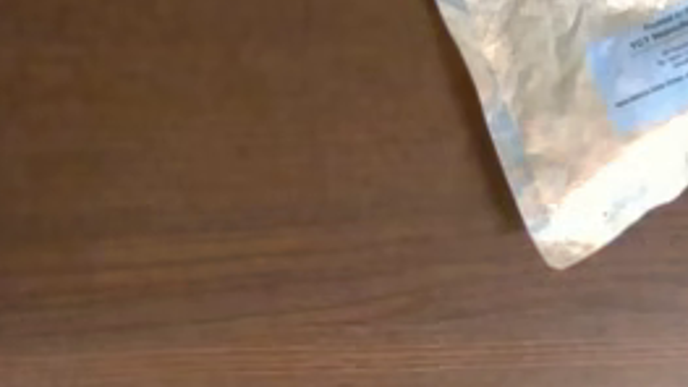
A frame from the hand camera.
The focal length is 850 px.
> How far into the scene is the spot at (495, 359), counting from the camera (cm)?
30.8 centimetres
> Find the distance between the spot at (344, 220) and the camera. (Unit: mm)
306 millimetres
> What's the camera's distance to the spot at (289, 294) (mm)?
305 millimetres
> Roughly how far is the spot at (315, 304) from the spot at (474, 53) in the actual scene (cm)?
10.5 centimetres
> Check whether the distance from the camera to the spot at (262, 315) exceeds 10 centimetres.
yes
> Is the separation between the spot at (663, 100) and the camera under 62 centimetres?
yes
